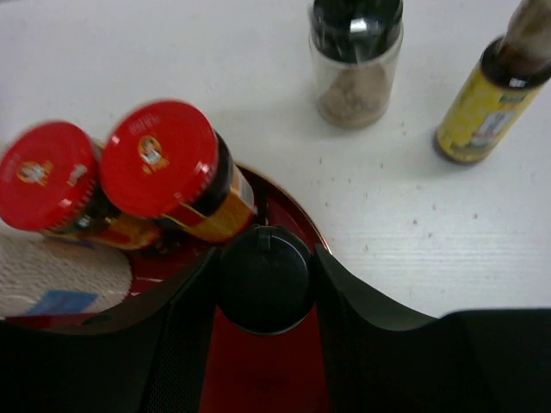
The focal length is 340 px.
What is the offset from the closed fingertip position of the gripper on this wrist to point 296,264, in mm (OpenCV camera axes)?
(12, 1, -23)

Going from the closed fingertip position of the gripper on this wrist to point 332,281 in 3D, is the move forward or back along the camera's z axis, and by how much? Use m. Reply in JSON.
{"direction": "back", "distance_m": 0.050}

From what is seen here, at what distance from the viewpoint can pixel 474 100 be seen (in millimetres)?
204

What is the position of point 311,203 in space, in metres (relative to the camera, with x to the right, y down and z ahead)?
(0.030, -0.005, 0.294)

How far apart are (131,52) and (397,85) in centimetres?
29.6

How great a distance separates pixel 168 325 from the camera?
8.0cm

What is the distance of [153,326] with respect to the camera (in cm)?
7.2

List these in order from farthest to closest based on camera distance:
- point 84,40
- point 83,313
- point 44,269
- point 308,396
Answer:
point 84,40
point 83,313
point 308,396
point 44,269

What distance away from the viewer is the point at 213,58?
0.358 metres

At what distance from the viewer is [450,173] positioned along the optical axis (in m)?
0.276

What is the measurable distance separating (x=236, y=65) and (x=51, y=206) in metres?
0.239

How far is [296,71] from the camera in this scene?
33.2cm

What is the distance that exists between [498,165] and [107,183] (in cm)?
28.4

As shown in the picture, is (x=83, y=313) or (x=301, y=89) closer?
(x=83, y=313)

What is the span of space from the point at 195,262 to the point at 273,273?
2.9cm

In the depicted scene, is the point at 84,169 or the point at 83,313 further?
the point at 83,313

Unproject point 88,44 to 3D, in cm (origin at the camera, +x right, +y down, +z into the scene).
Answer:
(-22.8, -20.0, 40.5)

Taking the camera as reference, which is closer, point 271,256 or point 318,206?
point 271,256

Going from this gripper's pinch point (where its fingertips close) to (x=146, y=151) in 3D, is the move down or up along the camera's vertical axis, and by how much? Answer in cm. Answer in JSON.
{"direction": "up", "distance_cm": 4.9}

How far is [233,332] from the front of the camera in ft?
0.904

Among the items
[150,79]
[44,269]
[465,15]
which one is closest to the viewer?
[44,269]

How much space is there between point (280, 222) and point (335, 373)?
0.199m

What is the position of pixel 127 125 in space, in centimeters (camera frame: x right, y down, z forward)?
(-8.1, -4.6, 18.2)

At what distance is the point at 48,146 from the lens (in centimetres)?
18.9

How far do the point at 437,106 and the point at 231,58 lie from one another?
20.9cm

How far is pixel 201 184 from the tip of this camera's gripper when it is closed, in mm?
49

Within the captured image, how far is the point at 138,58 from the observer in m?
0.381
